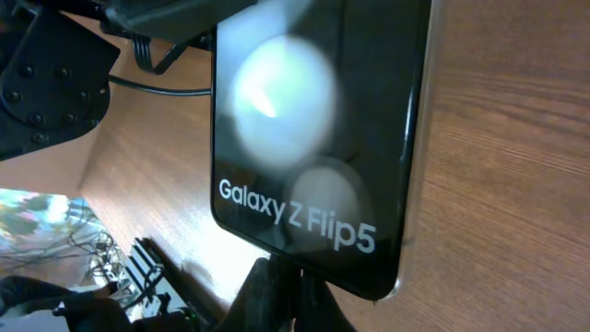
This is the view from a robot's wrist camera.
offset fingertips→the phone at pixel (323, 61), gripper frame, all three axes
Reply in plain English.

0.3 inches to the right, 2.5 inches up and 0.2 inches forward, gripper frame.

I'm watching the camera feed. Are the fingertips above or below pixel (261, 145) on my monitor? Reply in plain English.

The fingertips appear below pixel (261, 145) in the photo.

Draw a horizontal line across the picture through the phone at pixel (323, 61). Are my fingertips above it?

No.

